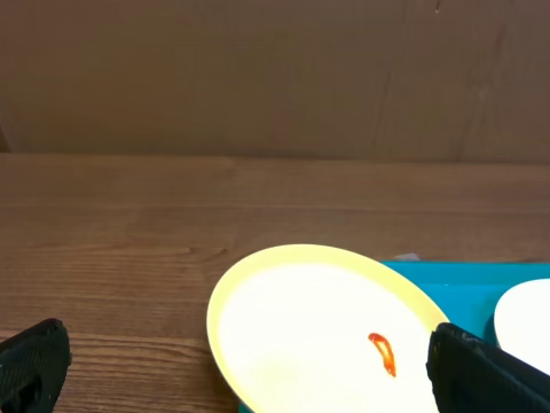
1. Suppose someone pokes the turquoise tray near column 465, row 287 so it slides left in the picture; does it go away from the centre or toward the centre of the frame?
toward the centre
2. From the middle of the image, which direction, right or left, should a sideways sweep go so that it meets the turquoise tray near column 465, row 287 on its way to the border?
right
